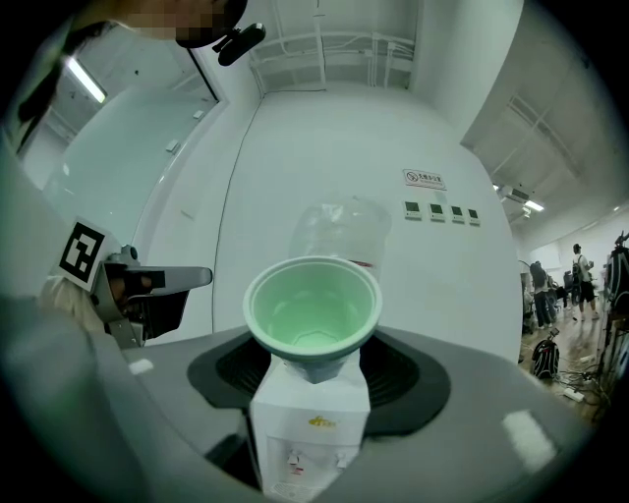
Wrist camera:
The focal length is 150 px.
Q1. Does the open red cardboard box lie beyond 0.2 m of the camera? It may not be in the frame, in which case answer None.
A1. None

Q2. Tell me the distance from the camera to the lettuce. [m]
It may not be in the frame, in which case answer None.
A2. None

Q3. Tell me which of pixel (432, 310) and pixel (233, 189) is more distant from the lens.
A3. pixel (233, 189)

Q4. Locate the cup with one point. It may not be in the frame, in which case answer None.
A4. (312, 310)

